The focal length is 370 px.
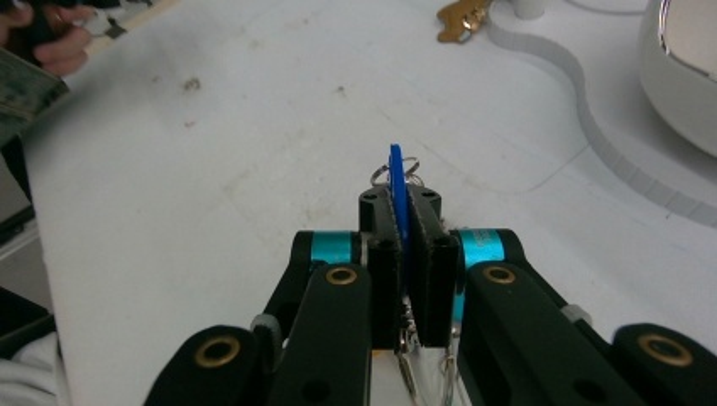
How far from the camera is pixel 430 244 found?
0.08 m

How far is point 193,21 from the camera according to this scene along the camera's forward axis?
0.42 metres

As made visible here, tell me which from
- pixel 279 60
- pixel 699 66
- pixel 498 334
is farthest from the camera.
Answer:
pixel 279 60

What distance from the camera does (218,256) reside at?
23.9cm

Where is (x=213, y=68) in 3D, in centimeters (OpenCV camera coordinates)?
(-14.0, -13.0, 35.5)

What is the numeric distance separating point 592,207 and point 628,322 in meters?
0.06

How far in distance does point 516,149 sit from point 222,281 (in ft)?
0.66

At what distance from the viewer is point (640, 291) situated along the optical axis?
17.2 centimetres

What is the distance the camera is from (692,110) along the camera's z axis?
156 mm

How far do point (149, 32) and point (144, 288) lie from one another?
0.33 meters

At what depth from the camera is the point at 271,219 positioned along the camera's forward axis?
245 mm

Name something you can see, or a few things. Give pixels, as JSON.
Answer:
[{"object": "blue tag", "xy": [398, 198]}, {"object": "metal ring", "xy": [379, 175]}]

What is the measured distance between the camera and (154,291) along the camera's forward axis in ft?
0.78

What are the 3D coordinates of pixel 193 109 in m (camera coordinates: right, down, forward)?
(-0.148, -0.084, 0.329)

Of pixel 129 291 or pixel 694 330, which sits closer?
pixel 694 330

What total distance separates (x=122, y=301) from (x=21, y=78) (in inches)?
8.78

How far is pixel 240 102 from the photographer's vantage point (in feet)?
1.04

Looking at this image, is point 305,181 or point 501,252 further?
point 305,181
